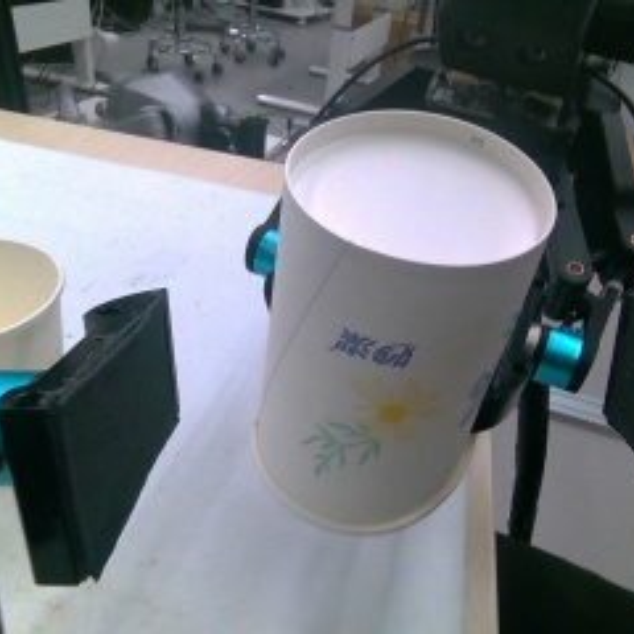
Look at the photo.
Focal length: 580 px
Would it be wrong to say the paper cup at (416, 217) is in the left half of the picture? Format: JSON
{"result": "yes"}
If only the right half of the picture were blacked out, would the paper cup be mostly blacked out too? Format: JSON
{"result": "yes"}
